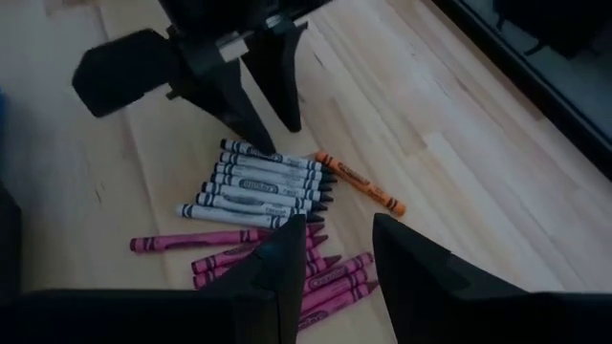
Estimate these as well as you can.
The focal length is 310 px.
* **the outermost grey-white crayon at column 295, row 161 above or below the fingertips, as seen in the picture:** above
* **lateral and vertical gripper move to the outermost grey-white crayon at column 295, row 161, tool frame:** left: 2.2 cm, then down: 2.1 cm
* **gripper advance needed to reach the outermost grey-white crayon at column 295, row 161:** 13.5 cm
